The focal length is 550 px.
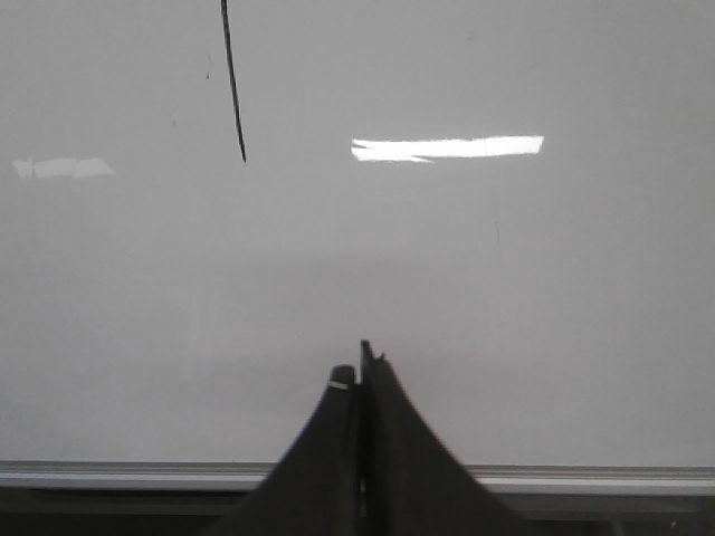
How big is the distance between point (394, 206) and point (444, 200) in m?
0.030

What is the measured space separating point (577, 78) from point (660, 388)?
19.5 centimetres

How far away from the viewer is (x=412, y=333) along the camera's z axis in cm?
34.9

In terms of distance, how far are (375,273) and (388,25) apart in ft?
0.491

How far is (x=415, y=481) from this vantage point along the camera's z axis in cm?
7.1

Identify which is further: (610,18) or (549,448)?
(549,448)

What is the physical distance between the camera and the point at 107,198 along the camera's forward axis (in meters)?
0.354

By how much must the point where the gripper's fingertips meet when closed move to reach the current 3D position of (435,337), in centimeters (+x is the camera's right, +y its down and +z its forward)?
(4.9, 2.0, 23.2)

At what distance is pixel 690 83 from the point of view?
321 millimetres

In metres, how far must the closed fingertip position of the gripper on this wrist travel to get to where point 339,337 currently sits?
0.237

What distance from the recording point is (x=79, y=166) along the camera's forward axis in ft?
1.159

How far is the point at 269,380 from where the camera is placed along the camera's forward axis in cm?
35.9

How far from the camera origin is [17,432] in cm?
37.9

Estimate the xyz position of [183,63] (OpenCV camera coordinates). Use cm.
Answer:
(-10.5, -11.8, 34.2)

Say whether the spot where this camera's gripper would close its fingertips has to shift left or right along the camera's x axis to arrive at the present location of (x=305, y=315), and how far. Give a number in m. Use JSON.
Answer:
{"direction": "left", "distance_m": 0.034}

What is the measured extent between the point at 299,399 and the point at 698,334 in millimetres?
250

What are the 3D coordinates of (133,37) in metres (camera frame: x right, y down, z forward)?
(-0.136, -0.134, 0.342)

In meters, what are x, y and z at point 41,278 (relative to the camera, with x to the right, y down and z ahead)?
(-0.204, 0.015, 0.363)

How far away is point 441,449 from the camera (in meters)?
0.080

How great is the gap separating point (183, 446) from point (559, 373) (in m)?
0.250

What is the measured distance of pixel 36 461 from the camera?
1.264ft

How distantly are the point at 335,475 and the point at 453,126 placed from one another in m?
0.288

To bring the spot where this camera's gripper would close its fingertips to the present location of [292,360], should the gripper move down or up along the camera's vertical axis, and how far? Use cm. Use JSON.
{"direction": "down", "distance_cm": 3.6}

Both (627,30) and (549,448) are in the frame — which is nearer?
(627,30)
